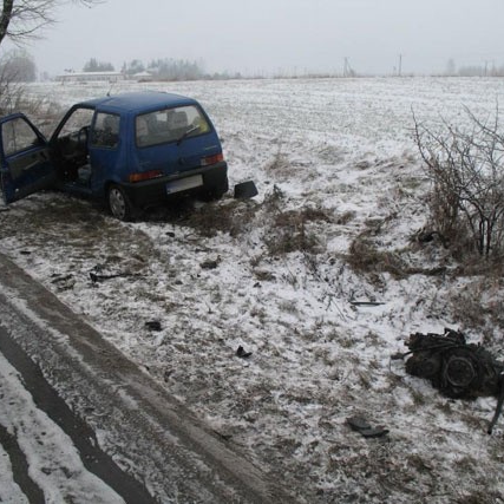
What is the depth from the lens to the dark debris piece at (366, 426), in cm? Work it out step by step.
Opposite edges: (346, 418), (386, 435)
Actual span across the view ≈ 28.8 cm
Span in pixels = √((386 - 346)² + (435 - 418)²) = 43 px
Focal length ≈ 510 px
Depth = focal length · actual span / span in pixels = 510 · 28.8 / 43 = 341.6 cm
